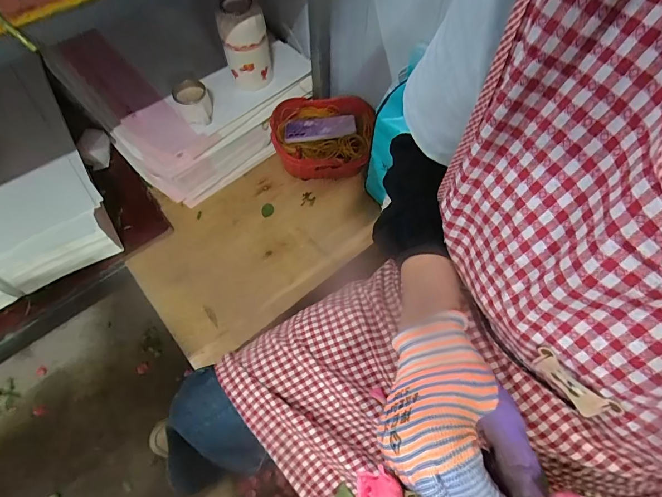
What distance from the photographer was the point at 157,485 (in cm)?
90.1

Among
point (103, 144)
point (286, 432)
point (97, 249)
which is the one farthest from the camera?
point (103, 144)

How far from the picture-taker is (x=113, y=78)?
799 mm

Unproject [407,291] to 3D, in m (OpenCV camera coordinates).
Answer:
(0.066, 0.037, 0.324)

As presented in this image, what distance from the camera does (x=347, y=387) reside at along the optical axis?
44.4 cm

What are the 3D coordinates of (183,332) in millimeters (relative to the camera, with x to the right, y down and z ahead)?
(-289, 164, 738)

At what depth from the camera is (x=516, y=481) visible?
21.0 cm

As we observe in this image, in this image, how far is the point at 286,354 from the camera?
1.576 ft

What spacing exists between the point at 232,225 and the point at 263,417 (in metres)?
0.493

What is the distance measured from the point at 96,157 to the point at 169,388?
576 mm

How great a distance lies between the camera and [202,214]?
2.829ft

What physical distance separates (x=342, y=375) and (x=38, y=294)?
26.47 inches

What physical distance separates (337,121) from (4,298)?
2.467 feet

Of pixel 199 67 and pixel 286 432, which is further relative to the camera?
pixel 199 67

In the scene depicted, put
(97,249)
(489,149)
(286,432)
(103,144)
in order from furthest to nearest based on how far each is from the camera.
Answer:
(103,144)
(97,249)
(286,432)
(489,149)

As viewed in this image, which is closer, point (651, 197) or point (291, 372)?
point (651, 197)

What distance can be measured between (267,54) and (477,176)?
2.587 ft

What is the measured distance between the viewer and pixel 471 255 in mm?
260

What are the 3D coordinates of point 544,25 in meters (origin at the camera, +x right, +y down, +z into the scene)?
(0.099, -0.103, 0.176)

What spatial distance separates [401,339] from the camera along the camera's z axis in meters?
0.281

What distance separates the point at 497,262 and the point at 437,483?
131mm

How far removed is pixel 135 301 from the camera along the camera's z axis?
1.083 metres
